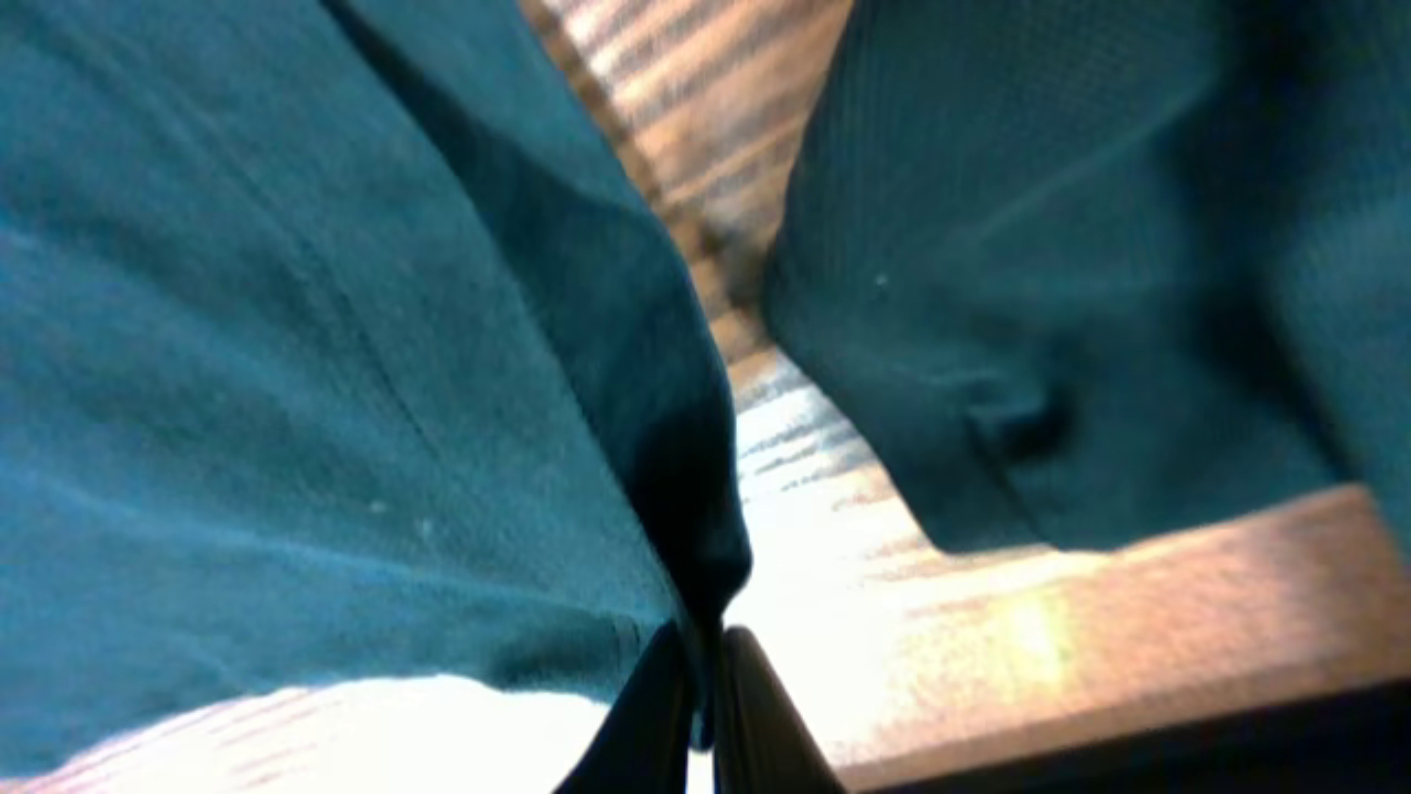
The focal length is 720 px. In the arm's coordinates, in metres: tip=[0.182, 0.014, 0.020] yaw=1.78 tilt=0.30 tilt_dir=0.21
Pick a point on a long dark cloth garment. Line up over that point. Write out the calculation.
Long dark cloth garment: pixel (364, 395)
Spot straight below the gripper: (698, 503)
Gap right in the image ≈ -0.049 m
Gap up in the image ≈ 0.020 m
Image right, in the arm's axes = (cos(yaw), sin(yaw)) = (cos(1.78), sin(1.78)) = (-0.208, 0.978)
Image up, in the arm's axes = (-sin(yaw), cos(yaw)) = (-0.978, -0.208)
Move = gap right × image right + gap up × image up = -0.049 × (-0.208, 0.978) + 0.020 × (-0.978, -0.208) = (-0.009, -0.052) m
Target = tip + move = (0.182, 0.014) + (-0.009, -0.052) = (0.173, -0.038) m
Distance to move = √((-0.009)² + (-0.052)²) = 0.053 m
Lined up before the move (within 0.02 m)? 0.053 ≥ 0.02, so no
